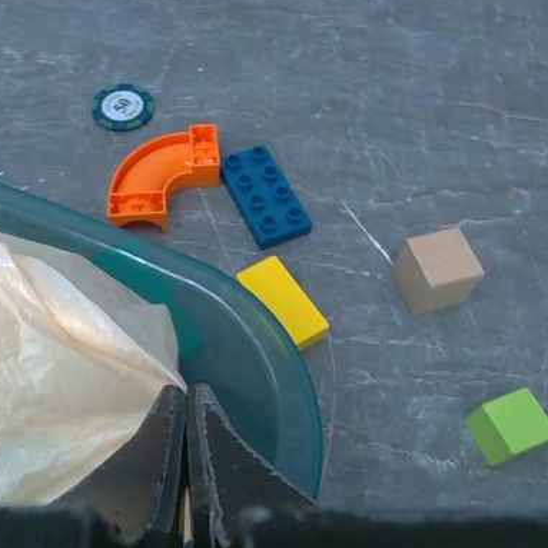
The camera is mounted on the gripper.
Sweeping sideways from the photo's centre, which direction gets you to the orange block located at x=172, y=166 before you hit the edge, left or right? left
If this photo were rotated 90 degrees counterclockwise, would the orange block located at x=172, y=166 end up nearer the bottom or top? bottom
